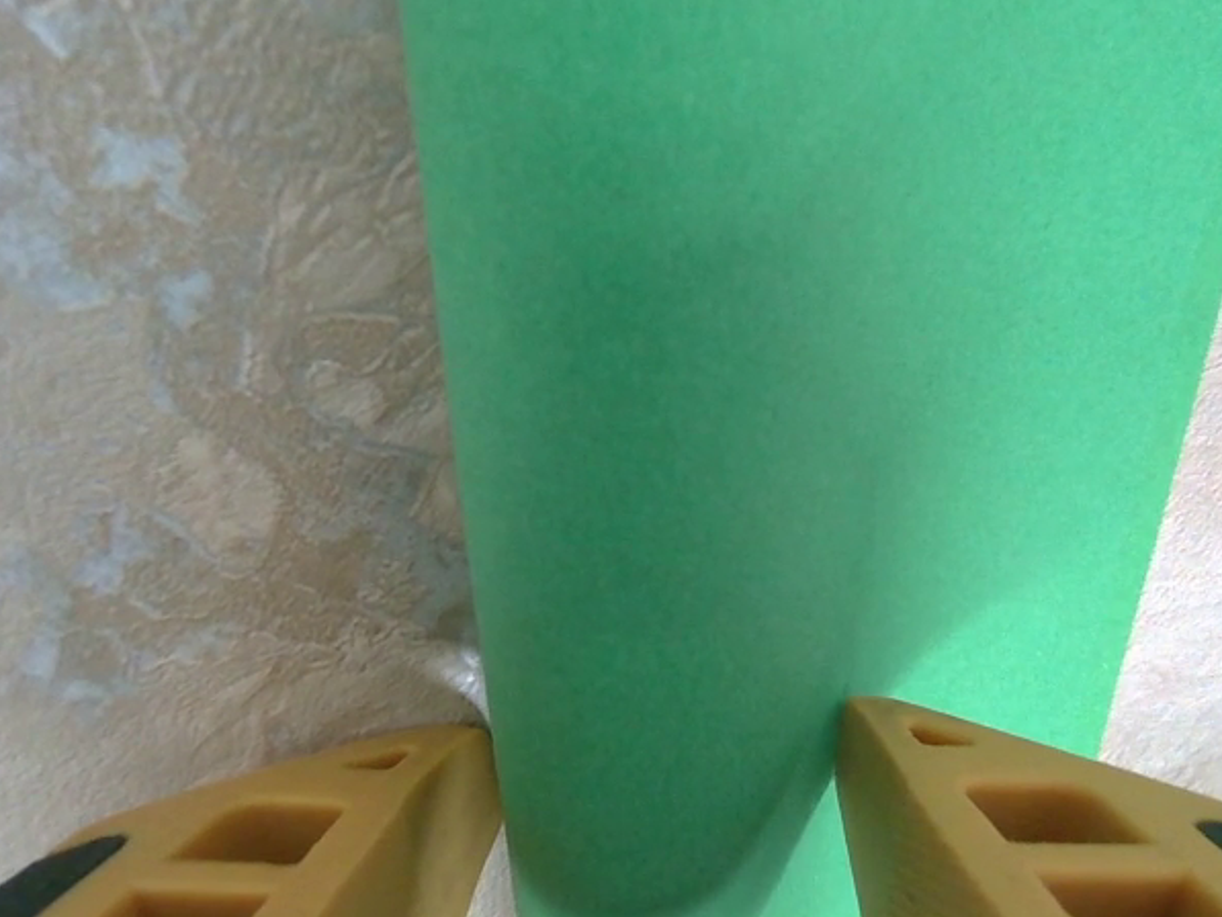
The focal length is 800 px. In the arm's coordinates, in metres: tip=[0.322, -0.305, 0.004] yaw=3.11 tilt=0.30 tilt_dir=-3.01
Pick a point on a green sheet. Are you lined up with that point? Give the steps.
Green sheet: pixel (834, 256)
Where the gripper would land: (647, 736)
Offset right in the picture ≈ 0.015 m
Offset up in the picture ≈ 0.057 m
Picture right, in the arm's axes = (cos(yaw), sin(yaw)) = (cos(3.11), sin(3.11)) = (-1.000, 0.032)
Picture up, in the arm's axes = (-sin(yaw), cos(yaw)) = (-0.032, -1.000)
Move = offset right · picture right + offset up · picture up = 0.015 · (-1.000, 0.032) + 0.057 · (-0.032, -1.000) = (-0.017, -0.057) m
Goal = tip + move = (0.322, -0.305) + (-0.017, -0.057) = (0.305, -0.362) m
Distance to move = √((-0.017)² + (-0.057)²) = 0.059 m
Lined up (within 0.02 m)? 0.059 ≥ 0.02, so no
